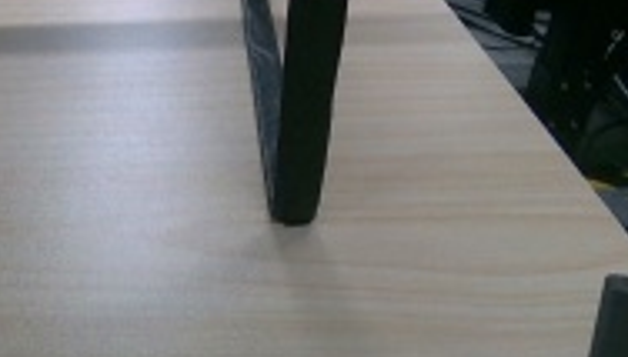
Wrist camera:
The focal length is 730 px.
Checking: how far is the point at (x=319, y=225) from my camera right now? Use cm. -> Roughly 13.6 centimeters.
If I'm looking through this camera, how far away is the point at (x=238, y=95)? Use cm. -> Roughly 17.6 centimeters.
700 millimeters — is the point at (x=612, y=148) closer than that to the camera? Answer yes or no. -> No
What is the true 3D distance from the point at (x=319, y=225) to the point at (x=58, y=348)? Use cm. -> I'd say 5.3 centimeters.
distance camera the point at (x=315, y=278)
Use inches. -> The point at (x=315, y=278) sits about 4.8 inches away.
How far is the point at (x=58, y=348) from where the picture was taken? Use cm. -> Maybe 10.4 centimeters.
